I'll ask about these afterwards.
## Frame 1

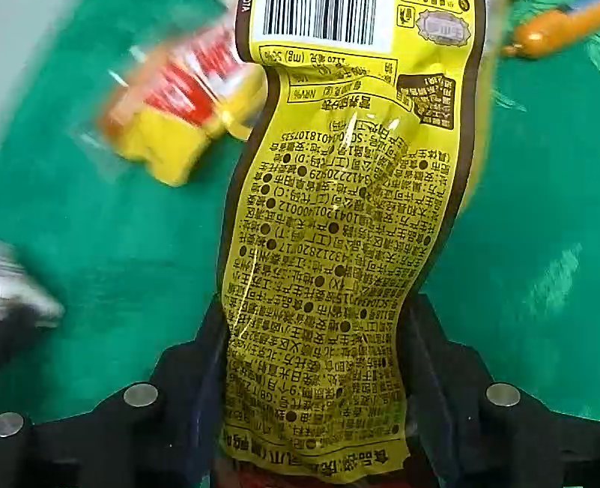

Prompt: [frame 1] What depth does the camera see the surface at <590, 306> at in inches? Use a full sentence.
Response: Seen from the camera, the surface at <590, 306> lies at a depth of 4.9 inches.

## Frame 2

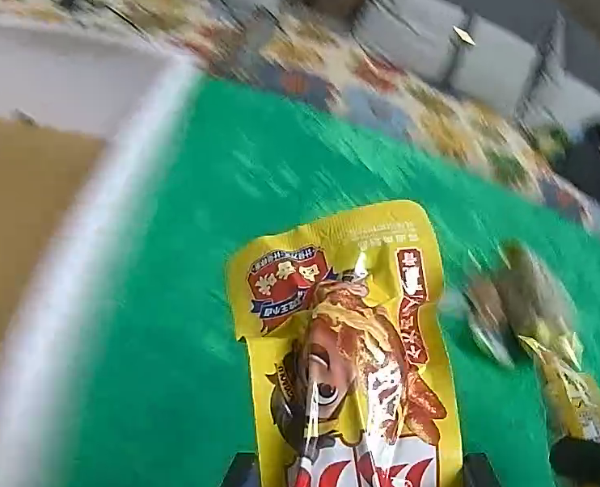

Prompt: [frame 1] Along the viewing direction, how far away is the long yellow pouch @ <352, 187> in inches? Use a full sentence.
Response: The long yellow pouch @ <352, 187> has a depth from the camera of 3.7 inches.

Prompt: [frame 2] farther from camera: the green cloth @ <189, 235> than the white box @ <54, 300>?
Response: yes

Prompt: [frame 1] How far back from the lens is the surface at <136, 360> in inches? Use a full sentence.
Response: In camera coordinates, the surface at <136, 360> has a depth of 6.9 inches.

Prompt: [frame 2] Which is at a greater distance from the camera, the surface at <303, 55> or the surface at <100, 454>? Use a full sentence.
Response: Comparing the surface at <303, 55> with the surface at <100, 454>, the object at greater depth is the surface at <303, 55>.

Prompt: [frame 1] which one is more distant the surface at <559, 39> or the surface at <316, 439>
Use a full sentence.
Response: Between the surface at <559, 39> and the surface at <316, 439>, the one lying at greater depth is the surface at <559, 39>.

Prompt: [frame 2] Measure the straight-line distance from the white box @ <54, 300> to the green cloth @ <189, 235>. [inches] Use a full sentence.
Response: The segment joining the white box @ <54, 300> and the green cloth @ <189, 235> has a length of 8.3 inches.

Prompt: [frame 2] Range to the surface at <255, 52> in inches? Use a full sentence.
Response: The distance from the camera to the surface at <255, 52> comes out to 39.7 inches.

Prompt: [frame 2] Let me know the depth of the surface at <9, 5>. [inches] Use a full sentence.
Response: The distance from the camera to the surface at <9, 5> is 34.0 inches.

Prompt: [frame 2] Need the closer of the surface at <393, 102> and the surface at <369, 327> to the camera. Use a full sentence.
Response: Of the surface at <393, 102> and the surface at <369, 327>, the shallower in depth is the surface at <369, 327>.

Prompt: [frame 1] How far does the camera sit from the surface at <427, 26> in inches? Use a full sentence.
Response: From the lens, the surface at <427, 26> is about 3.5 inches away.

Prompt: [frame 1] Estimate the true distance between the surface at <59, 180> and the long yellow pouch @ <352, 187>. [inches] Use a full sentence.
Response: Between the surface at <59, 180> and the long yellow pouch @ <352, 187>, the distance is 7.7 inches.

